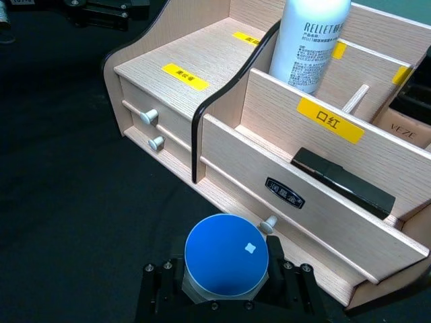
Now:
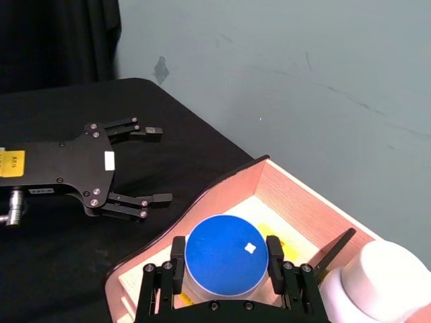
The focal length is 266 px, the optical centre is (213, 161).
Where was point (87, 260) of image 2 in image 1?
[87, 102]
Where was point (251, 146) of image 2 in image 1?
hidden
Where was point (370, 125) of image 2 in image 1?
out of view
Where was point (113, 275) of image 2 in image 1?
[108, 66]
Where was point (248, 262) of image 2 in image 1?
moved
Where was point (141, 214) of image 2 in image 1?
[123, 15]
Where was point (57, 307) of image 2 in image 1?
[70, 132]
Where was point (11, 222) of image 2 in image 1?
[2, 21]
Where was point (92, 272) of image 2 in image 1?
[94, 109]
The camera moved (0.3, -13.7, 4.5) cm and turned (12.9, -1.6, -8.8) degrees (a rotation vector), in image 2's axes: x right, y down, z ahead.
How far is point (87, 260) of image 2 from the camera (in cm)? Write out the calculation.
In image 1: (87, 102)
Lens distortion: small
Without the rotation = (87, 102) rotated by (-12.9, 1.6, 8.8) degrees = (105, 146)
Parallax in y = 146 − 260 = -114 px
Pixels from centre = 146 − 161 = -15 px
Depth = (focal length × move down − pixels from centre × move ahead) / parallax = (266 × (-13.7) − (-15) × 4.5) / (-114) = (-3644.2 − (-67.5)) / (-114) = -3576.7 / (-114) = 31.4 cm
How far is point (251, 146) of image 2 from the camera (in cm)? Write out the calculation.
In image 1: hidden, so can't triangulate
Estimated depth ≈ 52.7 cm
